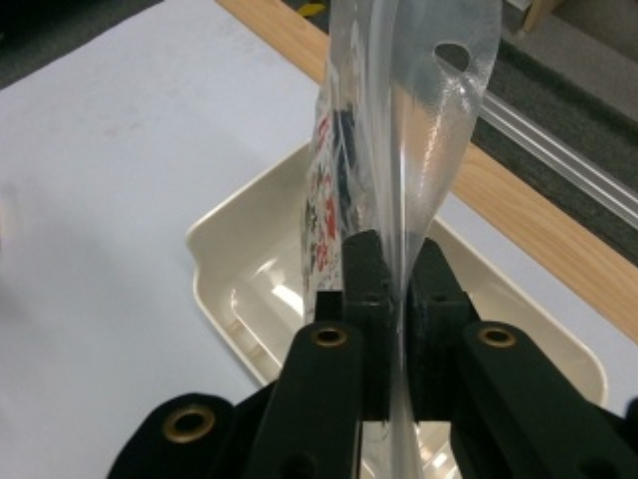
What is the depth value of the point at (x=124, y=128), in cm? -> about 41.8 cm
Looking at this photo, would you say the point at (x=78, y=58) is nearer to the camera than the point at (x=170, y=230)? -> no
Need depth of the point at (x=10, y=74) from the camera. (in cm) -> about 132.6 cm
